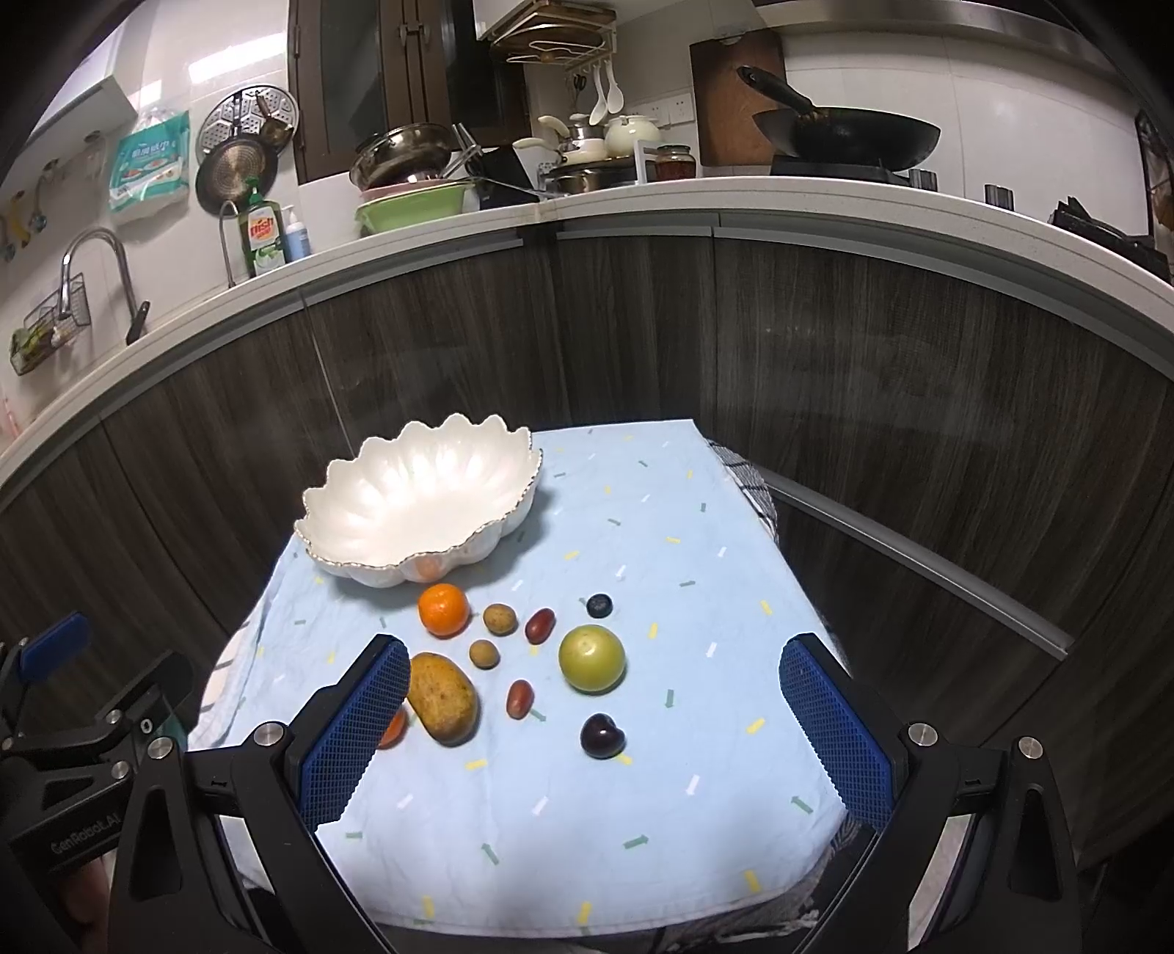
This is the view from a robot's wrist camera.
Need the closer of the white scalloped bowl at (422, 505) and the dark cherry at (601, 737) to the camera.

the dark cherry

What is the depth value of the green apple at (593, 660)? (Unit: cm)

29.3 centimeters

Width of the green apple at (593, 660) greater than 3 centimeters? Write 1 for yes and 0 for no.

1

